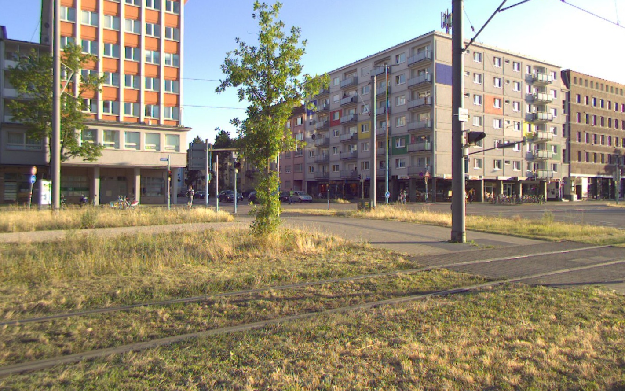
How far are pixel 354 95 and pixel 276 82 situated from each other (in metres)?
59.5

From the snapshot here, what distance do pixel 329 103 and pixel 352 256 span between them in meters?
66.9

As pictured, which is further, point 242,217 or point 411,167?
point 411,167

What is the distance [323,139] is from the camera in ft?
243

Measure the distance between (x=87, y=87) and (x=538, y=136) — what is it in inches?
2460

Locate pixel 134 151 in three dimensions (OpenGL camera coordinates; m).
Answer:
(-18.47, 4.39, -43.75)

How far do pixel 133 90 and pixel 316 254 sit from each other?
135 ft

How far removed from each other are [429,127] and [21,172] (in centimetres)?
5068

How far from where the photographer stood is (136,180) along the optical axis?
46115 millimetres

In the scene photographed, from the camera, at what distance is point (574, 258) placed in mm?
9620

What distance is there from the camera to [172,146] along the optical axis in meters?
46.4

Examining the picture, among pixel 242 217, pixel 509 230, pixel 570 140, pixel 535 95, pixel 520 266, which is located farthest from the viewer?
pixel 570 140

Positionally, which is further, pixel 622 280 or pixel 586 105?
pixel 586 105

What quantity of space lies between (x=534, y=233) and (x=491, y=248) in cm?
374

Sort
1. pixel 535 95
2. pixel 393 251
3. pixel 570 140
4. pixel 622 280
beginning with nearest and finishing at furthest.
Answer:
1. pixel 622 280
2. pixel 393 251
3. pixel 535 95
4. pixel 570 140

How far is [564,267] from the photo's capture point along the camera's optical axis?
863 cm

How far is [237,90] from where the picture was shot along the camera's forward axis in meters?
9.76

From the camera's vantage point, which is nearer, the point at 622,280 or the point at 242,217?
the point at 622,280

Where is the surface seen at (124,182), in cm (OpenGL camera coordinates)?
(-2208, 150, -4946)

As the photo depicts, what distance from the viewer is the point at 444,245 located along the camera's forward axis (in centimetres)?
1101

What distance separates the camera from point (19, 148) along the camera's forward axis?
143ft

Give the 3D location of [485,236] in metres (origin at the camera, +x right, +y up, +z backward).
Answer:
(4.98, -1.12, -12.94)

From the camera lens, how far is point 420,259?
29.9ft
